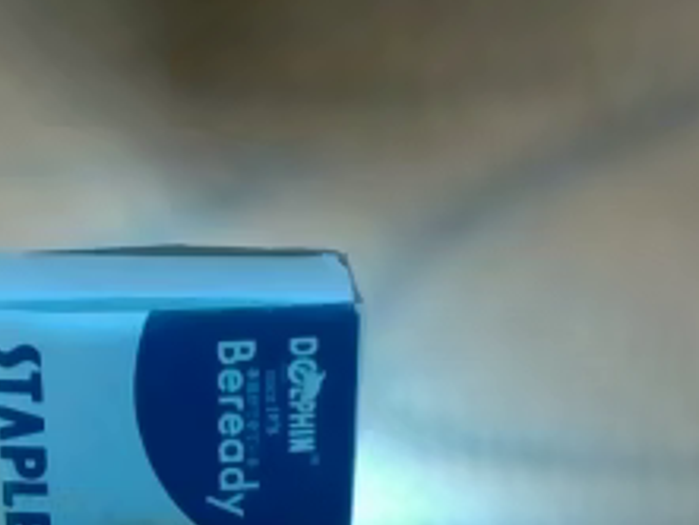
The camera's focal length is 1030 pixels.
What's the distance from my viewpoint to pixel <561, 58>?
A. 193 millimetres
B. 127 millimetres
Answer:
A. 193 millimetres
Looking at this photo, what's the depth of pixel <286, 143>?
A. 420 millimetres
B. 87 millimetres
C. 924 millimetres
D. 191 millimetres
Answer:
D. 191 millimetres
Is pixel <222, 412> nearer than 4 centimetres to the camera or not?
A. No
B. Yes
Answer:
A. No
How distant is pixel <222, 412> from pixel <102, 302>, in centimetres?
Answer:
1.2 centimetres.
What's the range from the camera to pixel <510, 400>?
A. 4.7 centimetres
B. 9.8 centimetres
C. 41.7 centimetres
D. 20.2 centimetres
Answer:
D. 20.2 centimetres
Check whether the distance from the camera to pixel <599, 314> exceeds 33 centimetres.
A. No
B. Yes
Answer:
A. No
